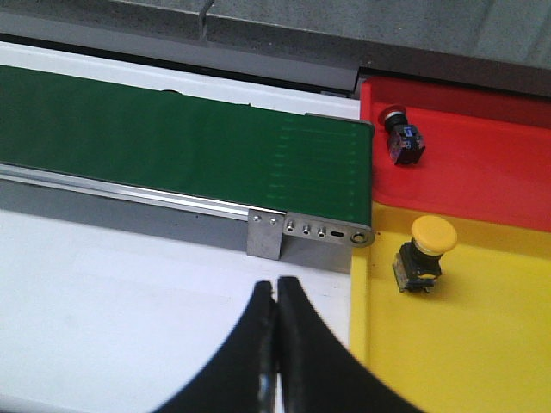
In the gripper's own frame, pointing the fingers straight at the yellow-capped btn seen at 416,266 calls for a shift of 4.8 inches to the right and 4.7 inches down.
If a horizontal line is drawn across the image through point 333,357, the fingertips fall above it.
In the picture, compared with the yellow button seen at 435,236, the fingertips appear lower.
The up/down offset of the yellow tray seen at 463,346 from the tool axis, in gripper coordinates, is 7.1 inches down.
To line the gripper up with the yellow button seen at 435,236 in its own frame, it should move 5.2 inches to the right and 3.4 inches down.
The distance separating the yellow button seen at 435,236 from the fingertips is 10.8 inches.
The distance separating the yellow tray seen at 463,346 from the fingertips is 12.5 inches.
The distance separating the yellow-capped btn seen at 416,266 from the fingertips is 11.5 inches.
